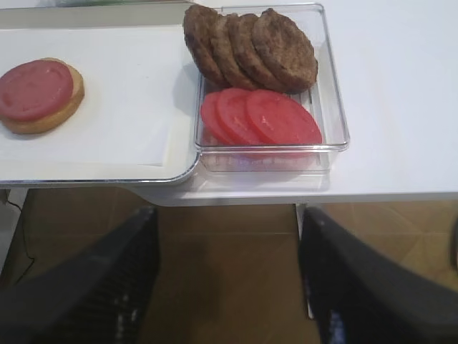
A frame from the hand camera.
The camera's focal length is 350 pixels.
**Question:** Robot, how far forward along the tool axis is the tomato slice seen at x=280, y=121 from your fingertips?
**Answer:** ~21.4cm

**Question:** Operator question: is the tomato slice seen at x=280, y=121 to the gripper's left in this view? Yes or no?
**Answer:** No

